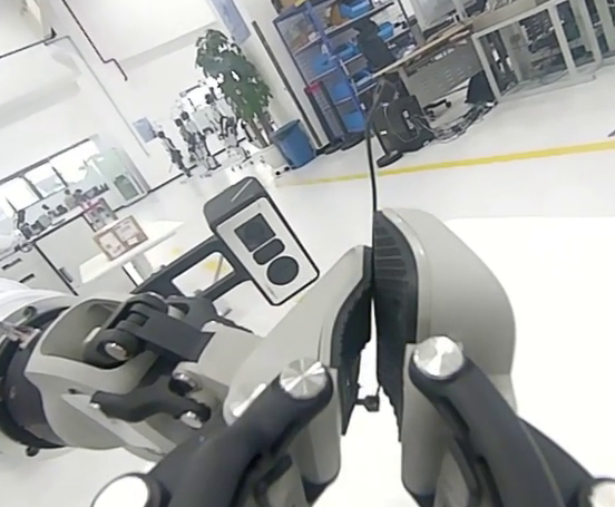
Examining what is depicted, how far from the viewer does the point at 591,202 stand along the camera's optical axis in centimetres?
200.8

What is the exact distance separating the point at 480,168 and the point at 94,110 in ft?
18.081

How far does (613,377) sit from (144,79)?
705.3 cm

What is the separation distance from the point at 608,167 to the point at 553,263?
2028 mm

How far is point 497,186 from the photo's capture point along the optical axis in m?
2.656

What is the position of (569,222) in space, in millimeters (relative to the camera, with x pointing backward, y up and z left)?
(-593, 40, -339)

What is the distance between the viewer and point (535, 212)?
2192 mm

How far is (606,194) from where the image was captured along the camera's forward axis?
6.491 ft

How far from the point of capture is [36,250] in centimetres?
357.6

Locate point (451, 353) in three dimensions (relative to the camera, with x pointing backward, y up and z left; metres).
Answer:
(-0.083, -0.017, -0.025)

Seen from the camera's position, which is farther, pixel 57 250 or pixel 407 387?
pixel 57 250

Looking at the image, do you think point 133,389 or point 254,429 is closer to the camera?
point 254,429

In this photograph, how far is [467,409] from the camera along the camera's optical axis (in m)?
0.077

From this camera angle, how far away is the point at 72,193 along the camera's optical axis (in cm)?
649.7

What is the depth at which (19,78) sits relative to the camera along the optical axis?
661.5 centimetres

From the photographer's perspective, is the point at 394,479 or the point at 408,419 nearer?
the point at 408,419

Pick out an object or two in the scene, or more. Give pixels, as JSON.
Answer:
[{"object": "black zip tie", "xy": [374, 195]}]

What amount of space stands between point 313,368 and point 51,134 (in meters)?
7.473
